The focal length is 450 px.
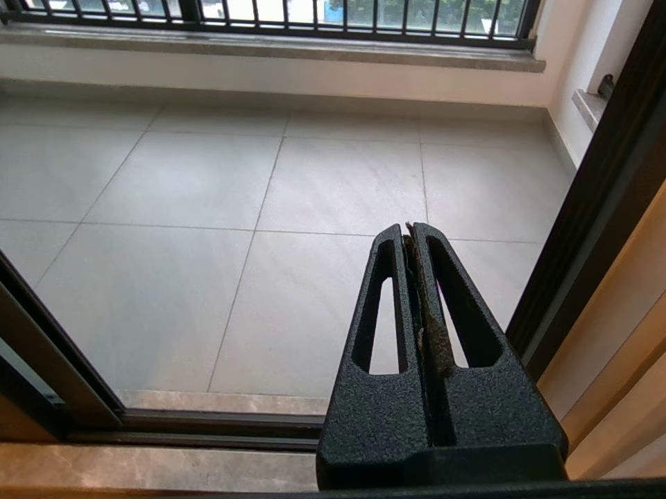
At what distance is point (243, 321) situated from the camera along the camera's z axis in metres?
1.310

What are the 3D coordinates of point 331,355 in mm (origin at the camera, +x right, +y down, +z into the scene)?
(-3, 289, 1220)

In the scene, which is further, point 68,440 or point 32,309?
point 68,440

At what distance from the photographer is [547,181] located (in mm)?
1763

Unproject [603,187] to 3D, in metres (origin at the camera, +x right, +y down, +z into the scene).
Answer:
(0.331, -0.076, 0.515)

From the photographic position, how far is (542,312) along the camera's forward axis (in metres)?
0.684

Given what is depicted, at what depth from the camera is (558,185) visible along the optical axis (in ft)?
5.704

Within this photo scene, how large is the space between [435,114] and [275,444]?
5.446 ft

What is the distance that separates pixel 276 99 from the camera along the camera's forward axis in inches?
83.28

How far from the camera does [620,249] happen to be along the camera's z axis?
0.497m

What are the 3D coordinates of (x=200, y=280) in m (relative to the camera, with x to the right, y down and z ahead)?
(-0.411, 0.096, 1.421)

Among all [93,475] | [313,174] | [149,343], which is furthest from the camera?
[313,174]

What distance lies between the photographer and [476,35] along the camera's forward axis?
76.97 inches

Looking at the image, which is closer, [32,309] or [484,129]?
[32,309]

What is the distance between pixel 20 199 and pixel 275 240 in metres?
0.946

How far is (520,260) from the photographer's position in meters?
1.458

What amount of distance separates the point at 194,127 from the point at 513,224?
1.410 m

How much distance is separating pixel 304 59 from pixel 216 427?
154.7cm

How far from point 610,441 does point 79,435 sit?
1088mm

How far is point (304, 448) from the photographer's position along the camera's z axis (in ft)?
3.366

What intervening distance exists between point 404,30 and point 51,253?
163.1 cm

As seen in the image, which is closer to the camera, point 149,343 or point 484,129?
point 149,343

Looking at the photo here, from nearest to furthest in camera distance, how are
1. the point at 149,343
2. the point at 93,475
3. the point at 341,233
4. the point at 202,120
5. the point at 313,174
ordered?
the point at 93,475 < the point at 149,343 < the point at 341,233 < the point at 313,174 < the point at 202,120
